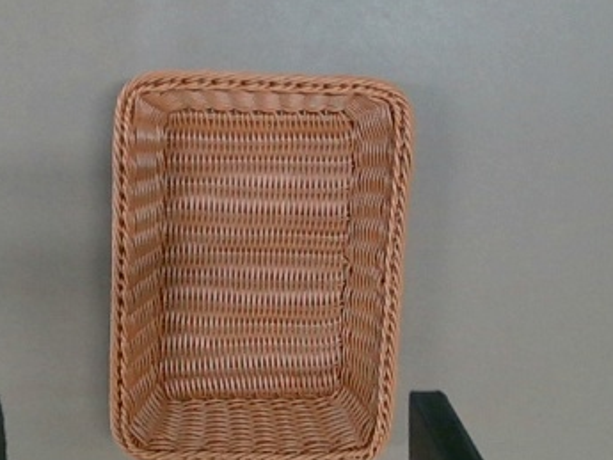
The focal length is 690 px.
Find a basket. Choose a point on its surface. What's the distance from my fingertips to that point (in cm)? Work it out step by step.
Where the fingertips would meet: pixel (207, 405), depth ≈ 16.4 cm
Basket: pixel (262, 183), depth ≈ 62.6 cm
Forward = object depth - fingertip depth = 62.6 - 16.4 = 46.2 cm
Right of the fingertips ≈ 1.9 cm
Down from the fingertips ≈ -3.4 cm
Straight-line distance = sqrt(forward^2 + right^2 + down^2) = sqrt(46.2^2 + 1.9^2 + (-3.4)^2) = 46.4 cm
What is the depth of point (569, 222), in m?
0.64
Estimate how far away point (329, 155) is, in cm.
62.3
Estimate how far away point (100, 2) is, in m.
0.61
